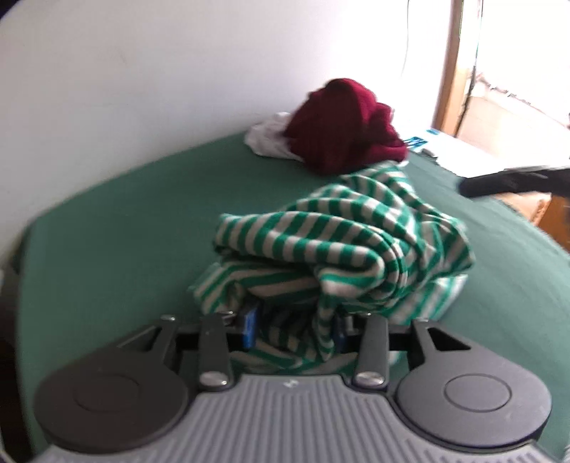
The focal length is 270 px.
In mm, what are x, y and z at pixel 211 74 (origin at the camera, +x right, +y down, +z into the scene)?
(-173, -349, 469)

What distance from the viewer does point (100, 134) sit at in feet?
1.271

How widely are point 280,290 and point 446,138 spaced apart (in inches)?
53.10

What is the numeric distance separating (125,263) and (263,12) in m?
0.578

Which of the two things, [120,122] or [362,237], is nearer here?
[362,237]

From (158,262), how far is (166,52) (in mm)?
408

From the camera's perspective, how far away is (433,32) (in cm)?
83.4

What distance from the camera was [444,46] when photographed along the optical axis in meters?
0.944

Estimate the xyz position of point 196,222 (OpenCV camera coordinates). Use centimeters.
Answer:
(-13.1, -2.1, 34.5)

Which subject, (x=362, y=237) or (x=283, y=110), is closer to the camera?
(x=362, y=237)

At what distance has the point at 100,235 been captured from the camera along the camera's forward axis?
1.031ft

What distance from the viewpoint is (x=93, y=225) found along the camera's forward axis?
0.329 meters

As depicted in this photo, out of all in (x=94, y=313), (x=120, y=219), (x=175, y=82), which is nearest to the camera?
(x=94, y=313)

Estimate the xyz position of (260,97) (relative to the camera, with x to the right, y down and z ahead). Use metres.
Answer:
(-0.079, -0.342, 0.580)

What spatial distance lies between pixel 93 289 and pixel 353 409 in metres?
0.326

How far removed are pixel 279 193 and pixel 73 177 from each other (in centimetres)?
42.6

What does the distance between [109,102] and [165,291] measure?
1.288 feet

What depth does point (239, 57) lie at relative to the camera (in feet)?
1.572

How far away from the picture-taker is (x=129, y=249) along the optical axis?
300 millimetres

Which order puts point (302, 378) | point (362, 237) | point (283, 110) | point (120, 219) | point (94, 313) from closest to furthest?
point (302, 378) → point (362, 237) → point (94, 313) → point (120, 219) → point (283, 110)

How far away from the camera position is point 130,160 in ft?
1.518

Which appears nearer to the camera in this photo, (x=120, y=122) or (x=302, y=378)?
(x=302, y=378)

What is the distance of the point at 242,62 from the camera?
49.4 cm
